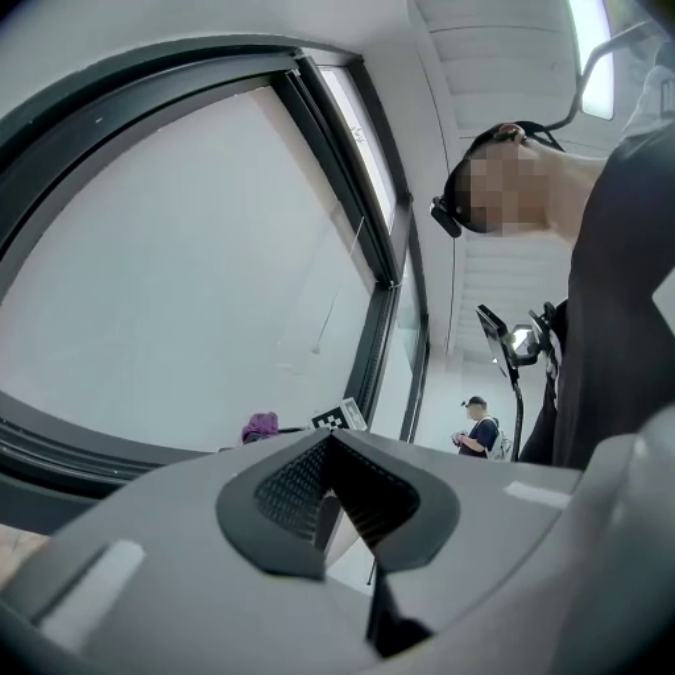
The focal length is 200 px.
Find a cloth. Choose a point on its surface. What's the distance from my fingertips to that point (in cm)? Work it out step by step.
Where the fingertips would meet: at (343, 428), depth ~ 11.0 cm
Cloth: at (259, 427), depth ~ 36.3 cm
Ahead = object depth - fingertip depth = 36.3 - 11.0 = 25.3 cm
Right of the fingertips ~ -14.9 cm
Down from the fingertips ~ 12.8 cm
Straight-line distance = sqrt(ahead**2 + right**2 + down**2) = sqrt(25.3**2 + (-14.9)**2 + 12.8**2) = 32.0 cm
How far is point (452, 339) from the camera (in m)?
3.12
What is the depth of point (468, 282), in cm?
212.6
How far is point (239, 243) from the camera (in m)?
0.32
